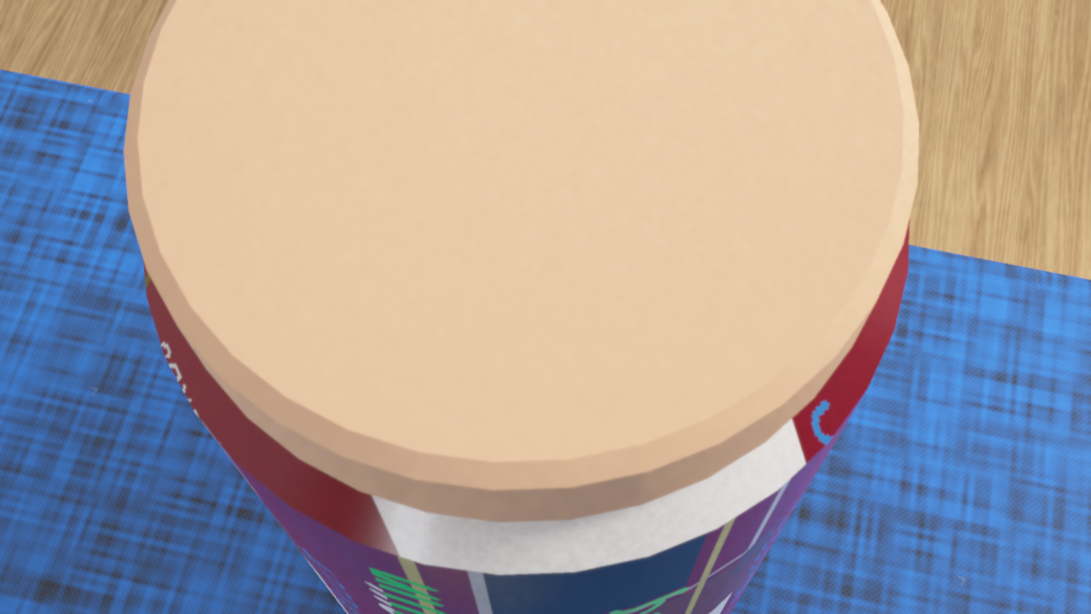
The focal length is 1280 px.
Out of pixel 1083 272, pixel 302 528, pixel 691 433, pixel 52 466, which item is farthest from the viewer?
pixel 1083 272

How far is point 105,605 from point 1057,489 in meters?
0.199

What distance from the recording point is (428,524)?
5.08 inches

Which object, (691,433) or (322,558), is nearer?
(691,433)

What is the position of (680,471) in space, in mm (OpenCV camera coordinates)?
(13, 15, 120)

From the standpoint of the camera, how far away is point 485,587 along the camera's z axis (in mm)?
137

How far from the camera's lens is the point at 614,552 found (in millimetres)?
130

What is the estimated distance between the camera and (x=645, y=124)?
0.129 m

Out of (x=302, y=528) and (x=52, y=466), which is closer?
(x=302, y=528)

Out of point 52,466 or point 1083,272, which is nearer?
point 52,466

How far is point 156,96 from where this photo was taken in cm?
13.1

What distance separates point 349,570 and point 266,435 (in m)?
0.028

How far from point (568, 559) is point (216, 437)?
4.0 centimetres

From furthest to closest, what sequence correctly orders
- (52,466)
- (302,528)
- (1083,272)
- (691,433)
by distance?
1. (1083,272)
2. (52,466)
3. (302,528)
4. (691,433)

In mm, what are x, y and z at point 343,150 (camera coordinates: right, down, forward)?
(-20, -16, 128)

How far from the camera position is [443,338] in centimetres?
11.9

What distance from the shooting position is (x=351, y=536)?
5.18 inches

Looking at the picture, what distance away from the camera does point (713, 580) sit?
163mm

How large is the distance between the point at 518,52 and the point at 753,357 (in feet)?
0.133

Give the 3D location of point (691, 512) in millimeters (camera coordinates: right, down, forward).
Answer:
(15, 21, 130)

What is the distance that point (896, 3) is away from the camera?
1.309 metres

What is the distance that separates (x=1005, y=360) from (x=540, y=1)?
0.183 meters
